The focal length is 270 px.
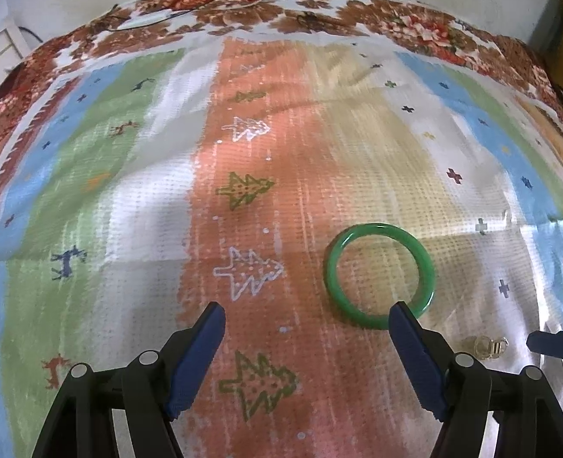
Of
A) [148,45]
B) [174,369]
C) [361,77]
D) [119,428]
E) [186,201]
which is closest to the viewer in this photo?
[174,369]

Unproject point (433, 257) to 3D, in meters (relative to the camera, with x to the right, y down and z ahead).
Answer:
(0.109, 0.020, 0.168)

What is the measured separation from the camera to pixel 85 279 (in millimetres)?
148

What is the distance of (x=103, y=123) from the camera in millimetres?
248

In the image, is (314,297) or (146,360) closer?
(146,360)

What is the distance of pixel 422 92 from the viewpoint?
0.31 metres

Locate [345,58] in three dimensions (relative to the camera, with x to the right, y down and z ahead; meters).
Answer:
(0.093, -0.270, 0.347)

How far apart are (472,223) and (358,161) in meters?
0.11

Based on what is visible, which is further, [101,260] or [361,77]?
[361,77]

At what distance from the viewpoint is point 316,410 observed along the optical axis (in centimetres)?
11.7

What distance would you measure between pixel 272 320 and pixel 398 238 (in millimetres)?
104

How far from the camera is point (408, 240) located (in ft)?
0.56

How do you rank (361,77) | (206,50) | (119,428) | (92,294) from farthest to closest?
(206,50)
(361,77)
(92,294)
(119,428)

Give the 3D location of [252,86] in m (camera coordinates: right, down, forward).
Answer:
(-0.037, -0.166, 0.279)

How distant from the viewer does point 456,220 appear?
0.18 meters

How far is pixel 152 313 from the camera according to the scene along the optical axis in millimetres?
142

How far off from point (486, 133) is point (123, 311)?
0.45 metres

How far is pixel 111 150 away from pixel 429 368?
29.5 centimetres

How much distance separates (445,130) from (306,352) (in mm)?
284

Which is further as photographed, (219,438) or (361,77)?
(361,77)

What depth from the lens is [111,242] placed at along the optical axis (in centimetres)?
16.6

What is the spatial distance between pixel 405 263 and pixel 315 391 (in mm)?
102

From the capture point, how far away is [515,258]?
0.17 metres
